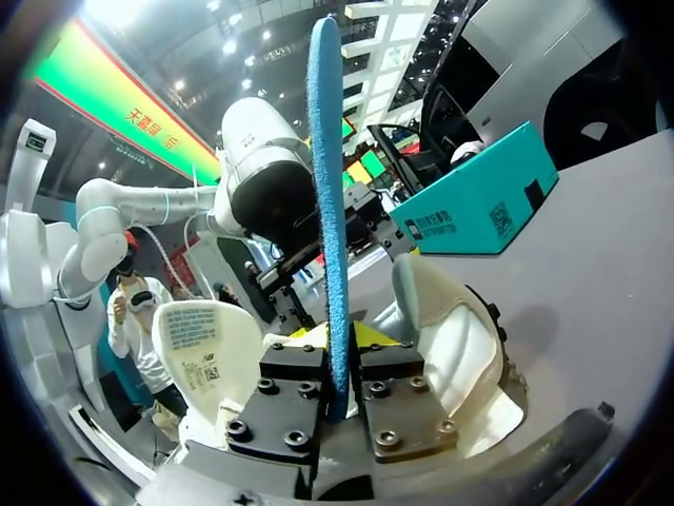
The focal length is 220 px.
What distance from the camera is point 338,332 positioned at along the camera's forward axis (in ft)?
0.26

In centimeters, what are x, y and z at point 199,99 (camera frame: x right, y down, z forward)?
(-359.5, -361.1, 392.1)

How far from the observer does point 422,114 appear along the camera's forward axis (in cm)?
242.4

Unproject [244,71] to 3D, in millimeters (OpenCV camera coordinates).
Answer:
(-2424, -4279, 3964)

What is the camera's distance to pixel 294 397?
0.06 m

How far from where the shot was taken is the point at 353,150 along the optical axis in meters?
7.35

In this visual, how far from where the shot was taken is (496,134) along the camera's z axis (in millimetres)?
1523

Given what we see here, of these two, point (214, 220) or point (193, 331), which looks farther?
point (214, 220)

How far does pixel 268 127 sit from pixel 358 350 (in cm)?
24.6

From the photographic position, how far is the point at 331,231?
7.4cm

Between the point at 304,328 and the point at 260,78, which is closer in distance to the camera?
the point at 304,328

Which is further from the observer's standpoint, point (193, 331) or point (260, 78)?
point (260, 78)

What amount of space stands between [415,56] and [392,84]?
144.2cm

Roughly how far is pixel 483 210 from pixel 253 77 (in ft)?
20.69

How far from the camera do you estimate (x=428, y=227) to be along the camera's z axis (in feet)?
1.48

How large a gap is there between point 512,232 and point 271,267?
0.34 m

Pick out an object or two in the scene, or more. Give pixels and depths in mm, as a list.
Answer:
- insole [330,189]: 72 mm

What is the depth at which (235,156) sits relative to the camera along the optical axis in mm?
222
